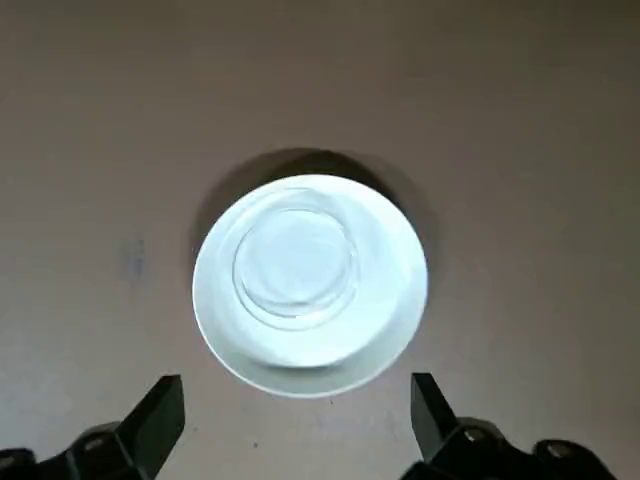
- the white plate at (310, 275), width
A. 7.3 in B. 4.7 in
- A. 7.3 in
